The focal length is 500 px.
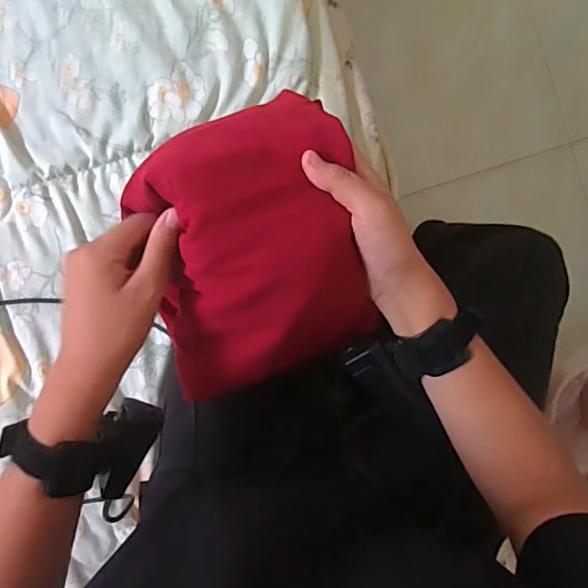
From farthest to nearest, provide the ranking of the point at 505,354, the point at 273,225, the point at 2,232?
the point at 505,354
the point at 2,232
the point at 273,225

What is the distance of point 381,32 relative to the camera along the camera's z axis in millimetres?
1270

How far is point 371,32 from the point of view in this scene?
127.5cm

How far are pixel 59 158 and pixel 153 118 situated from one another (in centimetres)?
10.9

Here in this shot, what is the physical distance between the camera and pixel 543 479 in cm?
35.3

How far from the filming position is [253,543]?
0.879 ft

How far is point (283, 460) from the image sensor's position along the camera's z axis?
46.3cm

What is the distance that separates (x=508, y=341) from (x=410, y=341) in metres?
0.360

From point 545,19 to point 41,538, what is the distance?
150.2 cm

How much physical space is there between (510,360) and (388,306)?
37.9 cm

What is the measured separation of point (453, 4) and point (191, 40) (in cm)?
94.2

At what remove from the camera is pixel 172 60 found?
541mm

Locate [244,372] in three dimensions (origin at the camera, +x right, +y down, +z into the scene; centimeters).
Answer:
(-3.7, 5.9, 37.7)

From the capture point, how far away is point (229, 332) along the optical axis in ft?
1.148

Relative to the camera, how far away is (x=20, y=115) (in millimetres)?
532

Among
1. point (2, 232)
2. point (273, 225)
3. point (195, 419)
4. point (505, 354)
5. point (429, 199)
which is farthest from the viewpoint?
point (429, 199)

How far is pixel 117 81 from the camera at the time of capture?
1.765ft

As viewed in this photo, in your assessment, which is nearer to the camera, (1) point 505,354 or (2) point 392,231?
(2) point 392,231

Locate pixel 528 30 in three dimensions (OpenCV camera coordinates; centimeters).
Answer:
(56.3, -63.2, 119.6)

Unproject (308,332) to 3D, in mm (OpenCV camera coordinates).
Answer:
(11, 29, 373)

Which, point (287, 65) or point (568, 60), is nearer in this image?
point (287, 65)

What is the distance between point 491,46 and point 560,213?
0.448m
